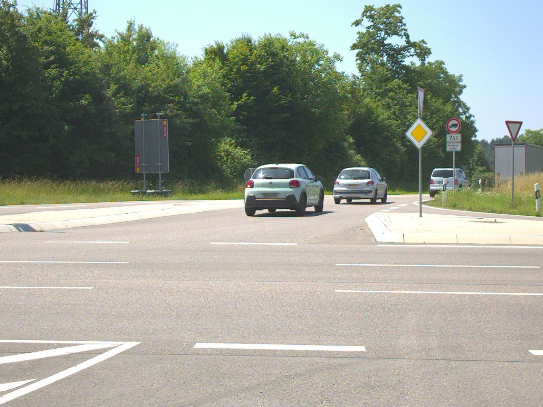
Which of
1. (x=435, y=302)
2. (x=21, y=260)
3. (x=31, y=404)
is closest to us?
(x=31, y=404)

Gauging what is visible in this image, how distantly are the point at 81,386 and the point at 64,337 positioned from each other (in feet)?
7.67

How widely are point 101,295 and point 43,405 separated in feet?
20.4

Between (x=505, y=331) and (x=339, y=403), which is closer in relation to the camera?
(x=339, y=403)

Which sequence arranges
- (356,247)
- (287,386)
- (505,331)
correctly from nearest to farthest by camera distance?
(287,386), (505,331), (356,247)

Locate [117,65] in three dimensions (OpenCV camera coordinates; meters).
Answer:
(-8.65, -7.72, 65.49)

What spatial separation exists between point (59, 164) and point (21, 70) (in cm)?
584

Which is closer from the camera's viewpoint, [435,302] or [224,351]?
[224,351]

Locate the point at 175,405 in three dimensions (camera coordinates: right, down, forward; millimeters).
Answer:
(-640, 1338, 7768)

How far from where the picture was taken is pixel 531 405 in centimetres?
787

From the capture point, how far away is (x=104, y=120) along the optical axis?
63.1m

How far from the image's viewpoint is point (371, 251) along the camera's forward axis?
20402mm

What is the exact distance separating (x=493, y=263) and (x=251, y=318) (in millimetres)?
7517

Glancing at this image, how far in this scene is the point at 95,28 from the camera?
69957 mm

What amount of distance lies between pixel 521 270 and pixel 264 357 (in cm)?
845

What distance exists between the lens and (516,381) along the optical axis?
351 inches

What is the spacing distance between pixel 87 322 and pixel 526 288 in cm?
613

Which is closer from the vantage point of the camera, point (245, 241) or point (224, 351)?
point (224, 351)

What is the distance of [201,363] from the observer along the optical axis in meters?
9.47

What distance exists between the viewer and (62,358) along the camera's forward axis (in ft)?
31.7

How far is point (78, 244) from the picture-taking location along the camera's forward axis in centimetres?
2120

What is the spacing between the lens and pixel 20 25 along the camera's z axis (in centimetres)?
5967

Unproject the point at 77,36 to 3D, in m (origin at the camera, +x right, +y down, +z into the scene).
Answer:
(-11.06, -9.48, 66.35)
